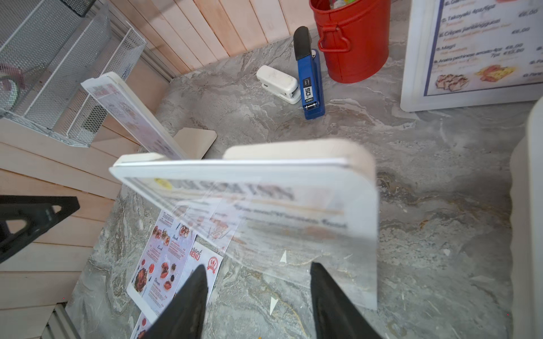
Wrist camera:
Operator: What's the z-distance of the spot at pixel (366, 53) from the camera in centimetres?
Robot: 26.9 cm
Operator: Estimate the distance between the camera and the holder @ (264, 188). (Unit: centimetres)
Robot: 8.0 cm
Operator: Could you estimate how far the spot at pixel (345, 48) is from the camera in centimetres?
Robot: 26.1 cm
